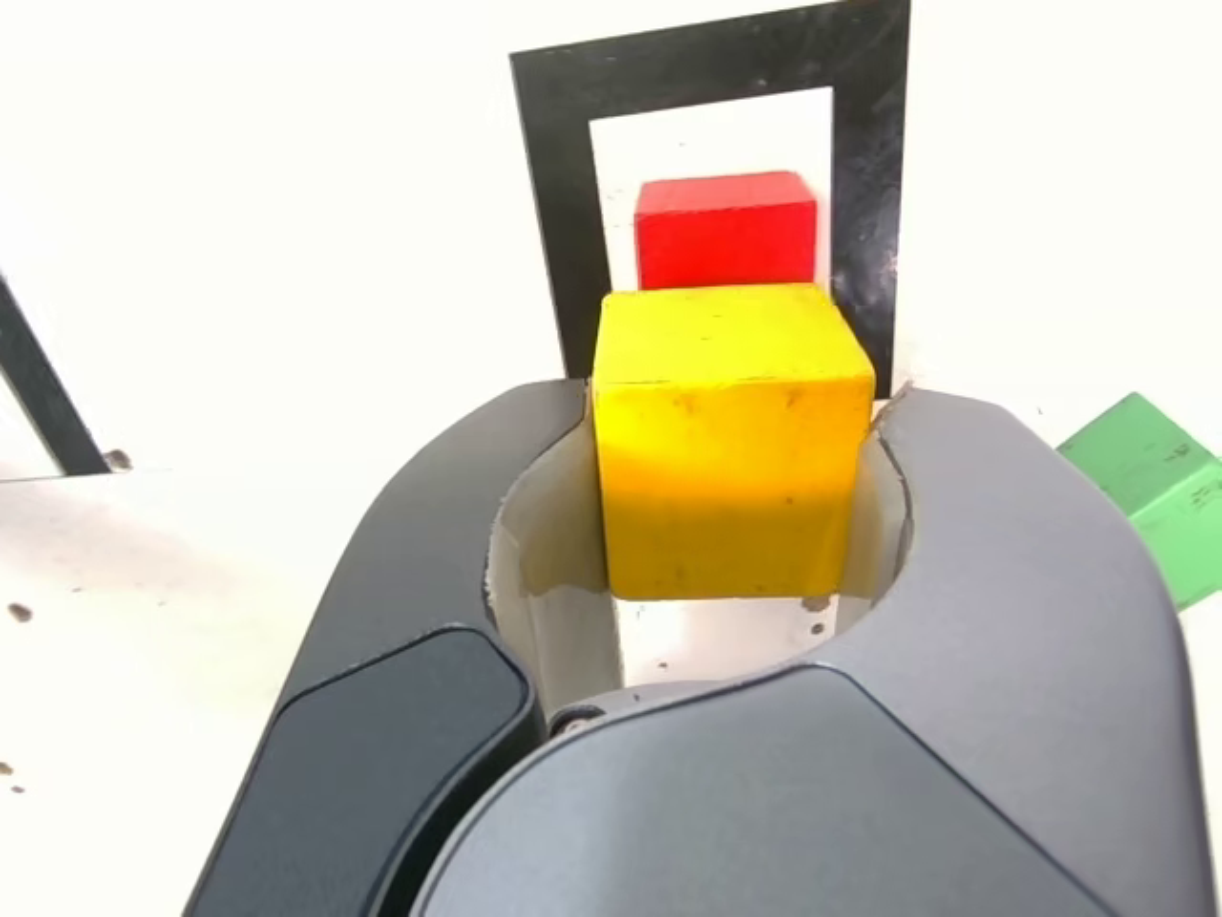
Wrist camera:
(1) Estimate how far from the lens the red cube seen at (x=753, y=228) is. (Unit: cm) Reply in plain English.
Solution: About 16.4 cm from the camera.
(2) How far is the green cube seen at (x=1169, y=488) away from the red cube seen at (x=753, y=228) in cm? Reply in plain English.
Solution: ~12.9 cm
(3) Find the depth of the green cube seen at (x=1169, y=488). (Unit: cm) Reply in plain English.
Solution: Depth: 19.0 cm.
